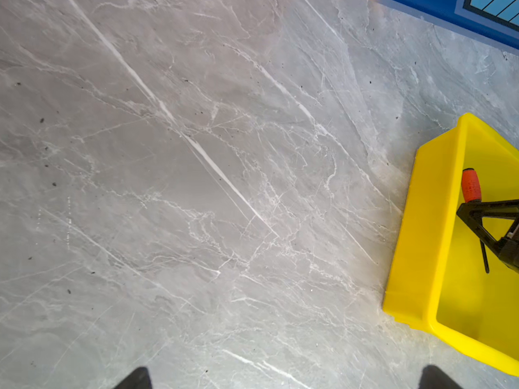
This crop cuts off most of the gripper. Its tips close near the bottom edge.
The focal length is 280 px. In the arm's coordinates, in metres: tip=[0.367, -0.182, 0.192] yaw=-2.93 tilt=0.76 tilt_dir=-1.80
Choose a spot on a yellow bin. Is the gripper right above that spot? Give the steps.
Yellow bin: pixel (485, 312)
Where the gripper would land: (213, 323)
Gap right in the image ~ 0.359 m
Gap up in the image ~ -0.005 m (measured in the arm's xy plane; from this camera angle, the point appears above the landing spot)
Image right, in the arm's axes = (cos(yaw), sin(yaw)) = (cos(-2.93), sin(-2.93)) = (-0.978, -0.210)
Image up, in the arm's axes = (-sin(yaw), cos(yaw)) = (0.210, -0.978)
Move = gap right * image right + gap up * image up = 0.359 * (-0.978, -0.210) + (-0.005) * (0.210, -0.978) = (-0.352, -0.070) m
Target = tip + move = (0.367, -0.182) + (-0.352, -0.070) = (0.015, -0.252) m
Distance to move = sqrt((-0.352)**2 + (-0.070)**2) = 0.359 m
Lined up (within 0.02 m)? 0.359 >= 0.02, so no
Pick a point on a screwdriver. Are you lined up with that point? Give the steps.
Screwdriver: pixel (471, 185)
Where the gripper would land: (213, 323)
Gap right in the image ~ 0.291 m
Gap up in the image ~ 0.141 m
Image right, in the arm's axes = (cos(yaw), sin(yaw)) = (cos(-2.93), sin(-2.93)) = (-0.978, -0.210)
Image up, in the arm's axes = (-sin(yaw), cos(yaw)) = (0.210, -0.978)
Move = gap right * image right + gap up * image up = 0.291 * (-0.978, -0.210) + 0.141 * (0.210, -0.978) = (-0.255, -0.199) m
Target = tip + move = (0.367, -0.182) + (-0.255, -0.199) = (0.112, -0.381) m
Distance to move = sqrt((-0.255)**2 + (-0.199)**2) = 0.323 m
Lined up (within 0.02 m)? 0.323 >= 0.02, so no
